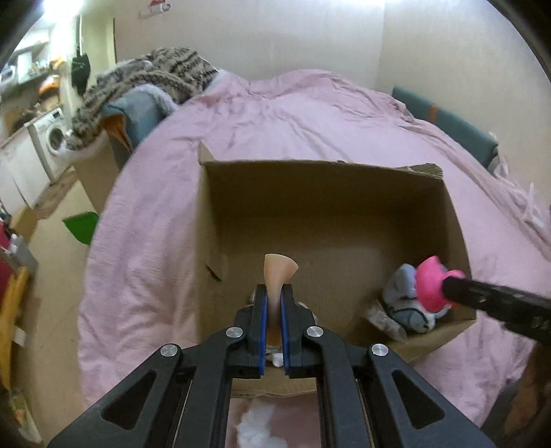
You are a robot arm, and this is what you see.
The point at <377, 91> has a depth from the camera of 111.9 cm.
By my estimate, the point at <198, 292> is 13.3 cm from the camera.
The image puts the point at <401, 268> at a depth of 20.9 cm.
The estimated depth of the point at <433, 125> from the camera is 78.8 cm.
